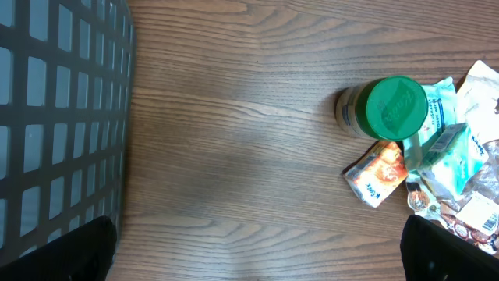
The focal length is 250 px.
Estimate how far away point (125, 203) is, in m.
0.336
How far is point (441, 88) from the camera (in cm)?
32.6
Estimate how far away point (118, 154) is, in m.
0.289
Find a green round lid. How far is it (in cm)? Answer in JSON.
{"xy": [398, 101], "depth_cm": 25.1}
